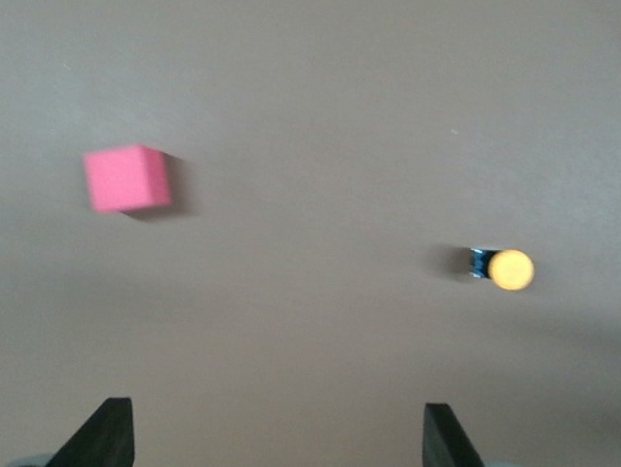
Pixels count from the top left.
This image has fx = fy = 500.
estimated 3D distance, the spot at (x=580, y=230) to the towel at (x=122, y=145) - No towel visible
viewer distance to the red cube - 49 cm
